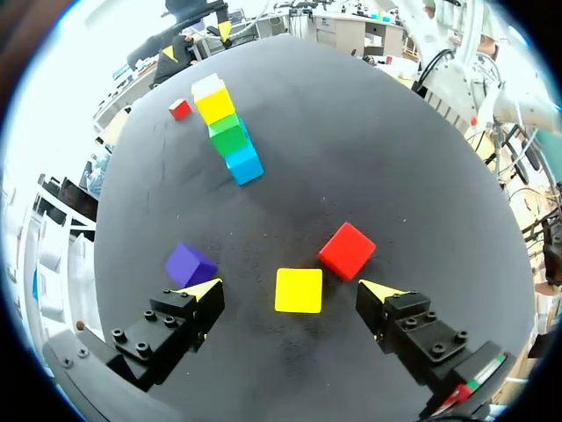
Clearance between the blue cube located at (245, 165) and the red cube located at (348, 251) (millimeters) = 99
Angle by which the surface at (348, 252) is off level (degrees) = 1
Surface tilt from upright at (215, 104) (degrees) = 7
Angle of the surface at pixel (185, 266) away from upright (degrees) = 89
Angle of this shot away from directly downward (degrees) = 26
